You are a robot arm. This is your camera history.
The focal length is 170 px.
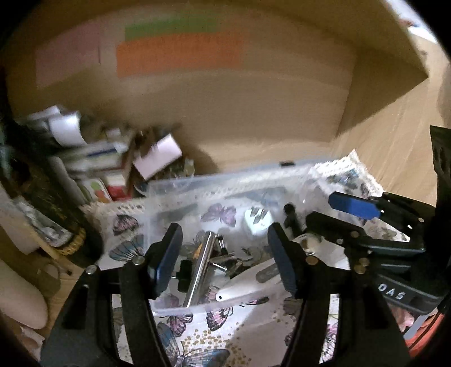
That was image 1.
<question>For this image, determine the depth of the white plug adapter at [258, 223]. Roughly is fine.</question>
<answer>23 cm</answer>
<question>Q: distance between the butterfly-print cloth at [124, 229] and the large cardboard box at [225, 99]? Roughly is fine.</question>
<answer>27 cm</answer>
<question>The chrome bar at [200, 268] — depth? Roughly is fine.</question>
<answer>18 cm</answer>
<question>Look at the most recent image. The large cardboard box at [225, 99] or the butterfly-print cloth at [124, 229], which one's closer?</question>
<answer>the butterfly-print cloth</answer>
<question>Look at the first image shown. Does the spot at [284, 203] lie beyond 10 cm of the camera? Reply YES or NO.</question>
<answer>YES</answer>
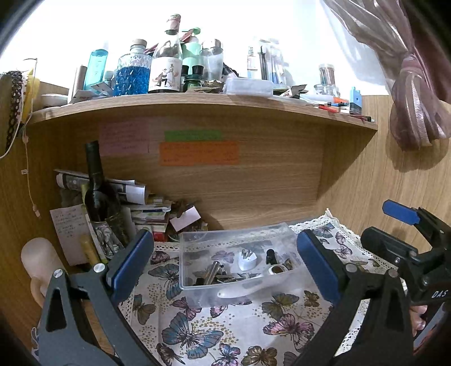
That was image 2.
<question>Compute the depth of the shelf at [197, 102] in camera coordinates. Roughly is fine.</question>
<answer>21 cm</answer>
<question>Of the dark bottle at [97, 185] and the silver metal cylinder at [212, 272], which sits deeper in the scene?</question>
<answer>the silver metal cylinder</answer>
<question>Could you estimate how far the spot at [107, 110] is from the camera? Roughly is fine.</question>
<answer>19 cm</answer>
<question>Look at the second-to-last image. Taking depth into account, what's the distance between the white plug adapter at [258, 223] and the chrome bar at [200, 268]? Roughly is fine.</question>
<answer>10 cm</answer>
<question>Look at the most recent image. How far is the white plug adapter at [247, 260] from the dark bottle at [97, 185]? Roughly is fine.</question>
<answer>33 cm</answer>
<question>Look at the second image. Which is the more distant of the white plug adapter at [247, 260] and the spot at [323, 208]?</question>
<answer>the spot at [323, 208]</answer>
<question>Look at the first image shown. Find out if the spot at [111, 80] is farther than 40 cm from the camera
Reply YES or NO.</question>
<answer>NO</answer>
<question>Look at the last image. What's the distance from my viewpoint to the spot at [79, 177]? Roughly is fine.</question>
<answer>25 cm</answer>
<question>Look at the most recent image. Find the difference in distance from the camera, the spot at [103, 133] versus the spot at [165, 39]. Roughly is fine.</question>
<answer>15 cm</answer>
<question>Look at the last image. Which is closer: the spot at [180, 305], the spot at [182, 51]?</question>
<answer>the spot at [180, 305]</answer>
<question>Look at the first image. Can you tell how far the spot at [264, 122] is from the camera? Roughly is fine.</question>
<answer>34 cm</answer>
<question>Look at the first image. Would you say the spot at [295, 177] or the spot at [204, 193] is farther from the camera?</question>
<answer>the spot at [295, 177]</answer>
